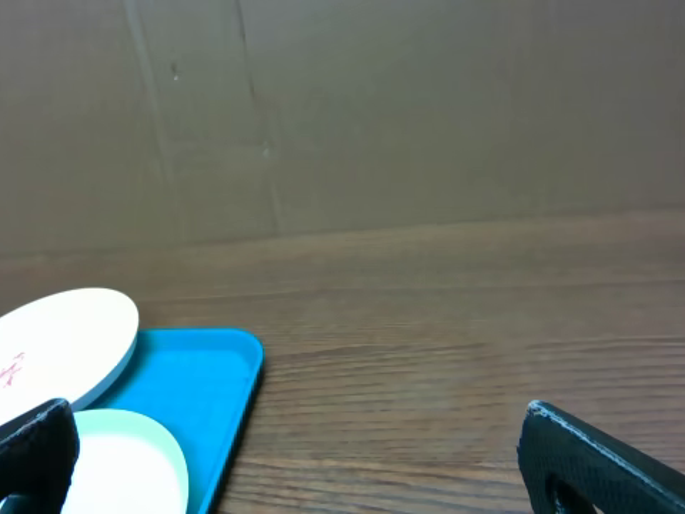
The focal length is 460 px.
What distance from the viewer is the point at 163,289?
539 mm

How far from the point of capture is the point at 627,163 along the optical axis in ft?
1.831

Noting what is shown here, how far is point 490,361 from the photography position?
37.2 cm

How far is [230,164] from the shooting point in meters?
0.607

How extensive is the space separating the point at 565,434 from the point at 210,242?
2.011ft

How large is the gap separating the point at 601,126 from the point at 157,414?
0.544 metres

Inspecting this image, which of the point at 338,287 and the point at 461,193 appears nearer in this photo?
the point at 338,287

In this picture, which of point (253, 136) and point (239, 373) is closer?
point (239, 373)

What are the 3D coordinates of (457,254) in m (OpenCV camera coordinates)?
(0.127, -0.003, 0.533)

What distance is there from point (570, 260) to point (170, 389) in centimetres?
40.5

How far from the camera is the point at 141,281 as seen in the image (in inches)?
22.12

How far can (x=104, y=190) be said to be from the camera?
0.642m

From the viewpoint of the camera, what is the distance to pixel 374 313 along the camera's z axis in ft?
1.463

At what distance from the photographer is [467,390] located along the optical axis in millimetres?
347

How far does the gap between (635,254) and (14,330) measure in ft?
2.059

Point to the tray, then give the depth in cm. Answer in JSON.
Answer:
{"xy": [206, 373], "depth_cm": 38.6}

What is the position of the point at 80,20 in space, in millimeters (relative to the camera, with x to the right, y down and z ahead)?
(-327, -296, 544)

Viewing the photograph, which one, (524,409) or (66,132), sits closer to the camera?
(524,409)
